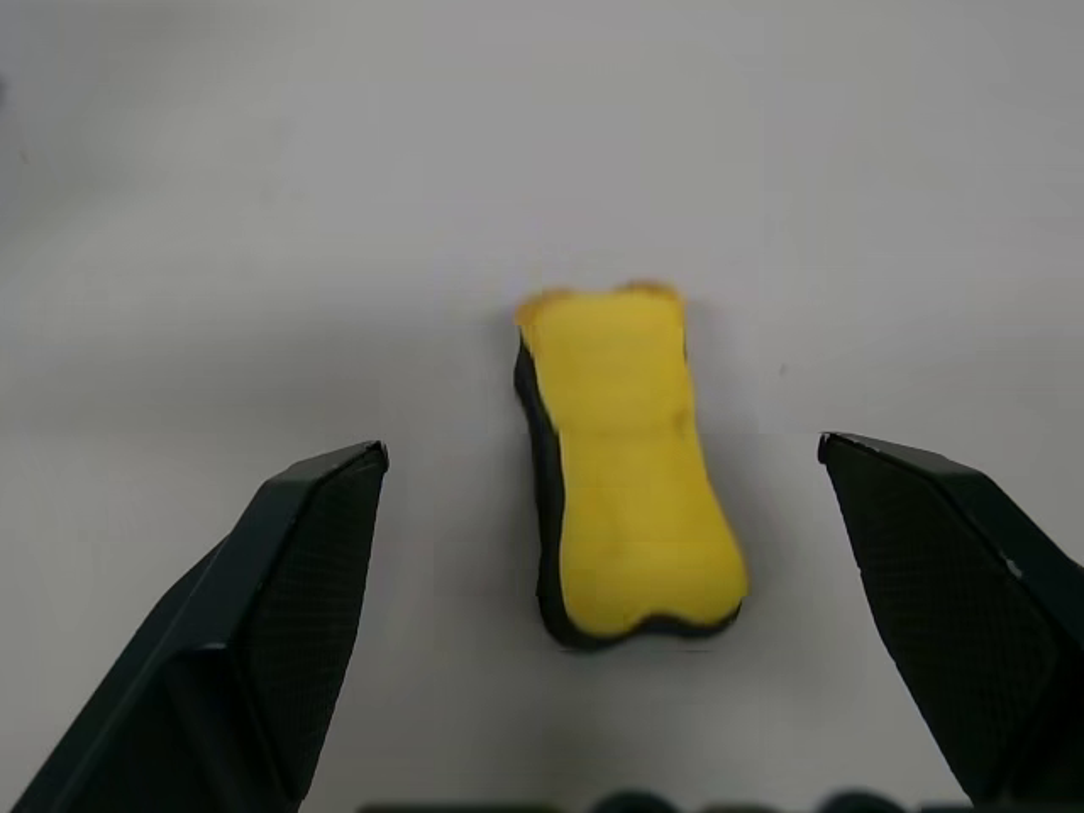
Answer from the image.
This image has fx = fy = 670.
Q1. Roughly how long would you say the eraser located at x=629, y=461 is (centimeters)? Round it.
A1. 8

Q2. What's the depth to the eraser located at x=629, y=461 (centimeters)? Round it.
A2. 14

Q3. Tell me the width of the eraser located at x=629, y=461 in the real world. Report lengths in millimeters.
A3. 37

